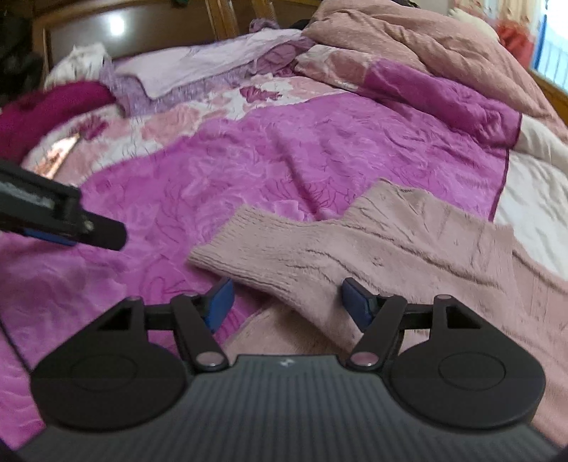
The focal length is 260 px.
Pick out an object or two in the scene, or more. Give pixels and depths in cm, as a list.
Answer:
- dusty-pink knitted garment (373, 245): 20.3 cm

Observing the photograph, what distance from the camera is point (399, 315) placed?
0.250 feet

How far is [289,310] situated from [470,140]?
55.4cm

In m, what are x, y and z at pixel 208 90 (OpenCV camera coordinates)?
(-0.176, -0.284, 0.520)

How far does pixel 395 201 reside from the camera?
10.04 inches

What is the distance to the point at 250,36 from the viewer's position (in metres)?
0.625

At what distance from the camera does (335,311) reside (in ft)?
0.442

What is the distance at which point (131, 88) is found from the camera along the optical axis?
0.406m

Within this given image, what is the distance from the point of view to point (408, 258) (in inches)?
7.82

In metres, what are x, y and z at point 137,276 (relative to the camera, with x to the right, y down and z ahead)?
(-0.109, 0.042, 0.167)

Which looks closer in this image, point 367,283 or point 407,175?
point 367,283

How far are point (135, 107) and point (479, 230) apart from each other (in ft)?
1.912

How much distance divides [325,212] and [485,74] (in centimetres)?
65.6

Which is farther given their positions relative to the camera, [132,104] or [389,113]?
[389,113]

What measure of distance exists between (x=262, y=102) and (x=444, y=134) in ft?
1.220

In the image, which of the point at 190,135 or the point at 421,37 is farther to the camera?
the point at 421,37

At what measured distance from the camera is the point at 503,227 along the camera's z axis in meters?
0.246

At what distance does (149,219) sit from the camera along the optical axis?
228 millimetres
